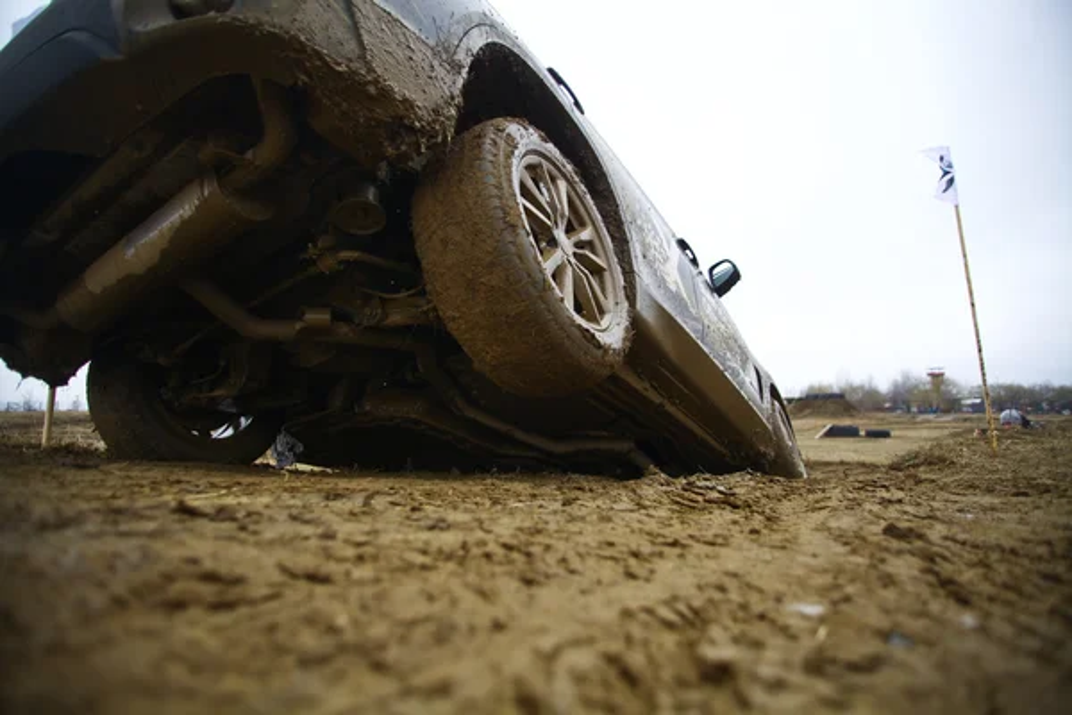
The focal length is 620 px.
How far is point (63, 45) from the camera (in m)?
1.24
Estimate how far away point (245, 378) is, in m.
1.82
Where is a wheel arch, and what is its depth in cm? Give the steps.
Position in the image: (552, 118)
Edge pixels: (477, 50), (635, 302)
Apparent span = sqrt((635 - 477)**2 + (302 - 50)**2) = 297 px
Real span ~ 84.0 cm
Distance from the camera = focal length * real span / apparent span = 620 * 84.0 / 297 = 175.4 cm
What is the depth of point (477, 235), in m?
1.41
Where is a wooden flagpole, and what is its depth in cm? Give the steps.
Position in the image: (978, 338)
Edge pixels: (958, 202), (996, 453)
Apparent span = sqrt((996 - 958)**2 + (453 - 202)**2) = 254 px
Real span ~ 166.2 cm
Distance from the camera = focal length * real span / apparent span = 620 * 166.2 / 254 = 405.7 cm
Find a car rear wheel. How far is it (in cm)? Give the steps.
Position in the image: (520, 263)
Edge pixels: (467, 134), (574, 392)
Apparent span = sqrt((574 - 467)**2 + (392 - 134)**2) = 279 px
Real span ~ 65.8 cm
Distance from the camera = focal length * real span / apparent span = 620 * 65.8 / 279 = 146.2 cm
